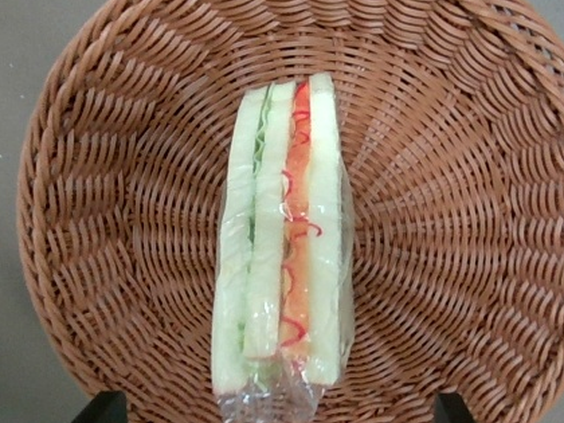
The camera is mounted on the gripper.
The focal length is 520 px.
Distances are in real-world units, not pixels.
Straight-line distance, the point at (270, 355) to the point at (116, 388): 143 millimetres.
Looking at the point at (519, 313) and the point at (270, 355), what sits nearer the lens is the point at (270, 355).
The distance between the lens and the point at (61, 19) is 298 millimetres.
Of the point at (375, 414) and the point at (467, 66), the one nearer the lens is the point at (467, 66).
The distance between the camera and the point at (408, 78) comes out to 268 millimetres.
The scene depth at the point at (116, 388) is 290 millimetres.
